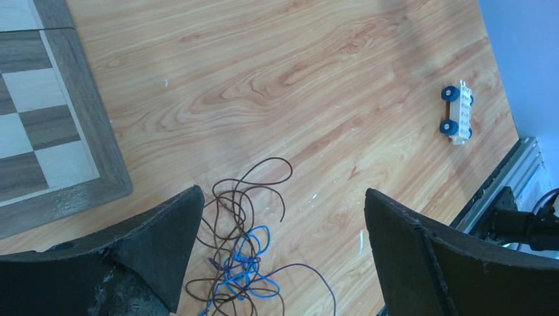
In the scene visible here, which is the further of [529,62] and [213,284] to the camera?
[529,62]

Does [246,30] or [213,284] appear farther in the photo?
[246,30]

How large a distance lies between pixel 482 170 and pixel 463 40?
0.270 m

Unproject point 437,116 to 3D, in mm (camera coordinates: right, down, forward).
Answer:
(279, -80, 516)

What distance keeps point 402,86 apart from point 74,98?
0.445 metres

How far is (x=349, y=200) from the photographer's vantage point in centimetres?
40.1

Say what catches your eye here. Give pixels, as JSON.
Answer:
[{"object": "blue cable", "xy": [249, 258]}, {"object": "purple strand", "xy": [320, 275]}]

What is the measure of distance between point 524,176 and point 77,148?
874 mm

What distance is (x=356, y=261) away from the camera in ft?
1.323

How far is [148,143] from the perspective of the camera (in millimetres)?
276

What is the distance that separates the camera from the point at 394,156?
453 millimetres

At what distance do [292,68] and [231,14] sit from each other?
0.095 m

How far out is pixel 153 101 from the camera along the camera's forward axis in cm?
27.9

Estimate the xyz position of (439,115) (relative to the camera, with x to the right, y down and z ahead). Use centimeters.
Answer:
(28.4, -8.3, 52.0)

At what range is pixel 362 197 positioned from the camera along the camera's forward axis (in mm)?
414

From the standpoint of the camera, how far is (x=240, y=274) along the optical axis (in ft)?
1.015

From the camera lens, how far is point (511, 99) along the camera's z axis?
72.2 cm
